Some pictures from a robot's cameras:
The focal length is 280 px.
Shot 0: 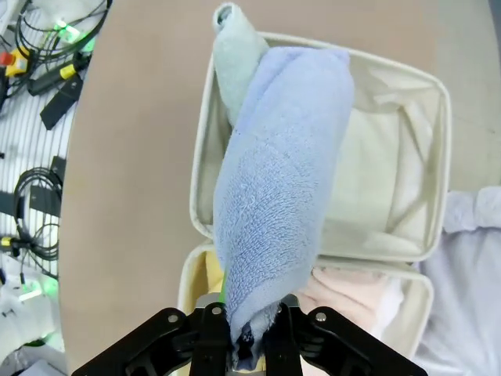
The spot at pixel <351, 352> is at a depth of 7.9 centimeters.
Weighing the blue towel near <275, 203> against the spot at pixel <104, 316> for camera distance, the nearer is the blue towel near <275, 203>.
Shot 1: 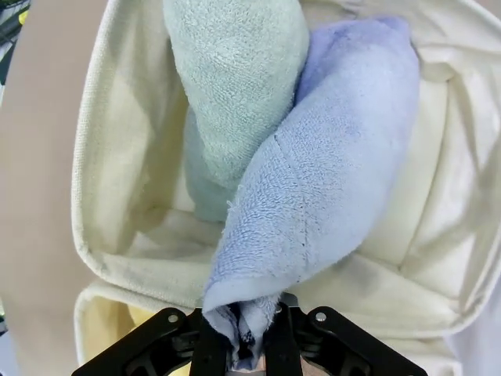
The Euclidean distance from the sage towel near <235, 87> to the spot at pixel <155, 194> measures 13.9 centimeters.
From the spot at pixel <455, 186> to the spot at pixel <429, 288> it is 10.1 centimeters.
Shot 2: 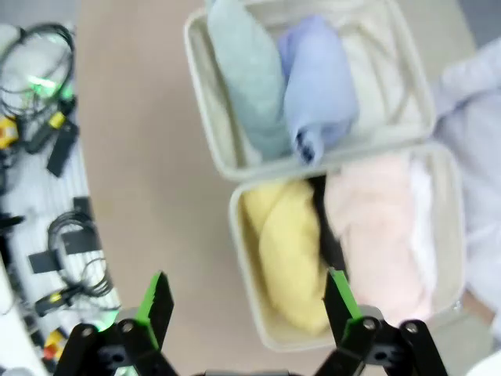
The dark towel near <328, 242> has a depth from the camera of 35.7 centimeters.
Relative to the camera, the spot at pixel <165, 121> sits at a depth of 44.6 centimeters.
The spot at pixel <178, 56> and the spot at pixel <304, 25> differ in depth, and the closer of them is the spot at pixel <304, 25>.
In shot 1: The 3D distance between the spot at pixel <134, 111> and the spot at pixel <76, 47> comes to 19.9 centimeters.
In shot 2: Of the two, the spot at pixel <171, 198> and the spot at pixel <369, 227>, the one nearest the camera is the spot at pixel <369, 227>.
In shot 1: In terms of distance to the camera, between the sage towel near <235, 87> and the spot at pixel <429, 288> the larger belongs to the spot at pixel <429, 288>.
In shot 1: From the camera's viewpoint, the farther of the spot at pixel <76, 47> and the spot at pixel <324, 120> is the spot at pixel <76, 47>.
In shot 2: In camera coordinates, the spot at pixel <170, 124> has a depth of 44.6 centimeters.
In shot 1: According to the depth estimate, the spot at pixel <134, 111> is 15.6 centimeters from the camera.
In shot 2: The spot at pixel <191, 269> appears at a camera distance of 46.4 centimeters.
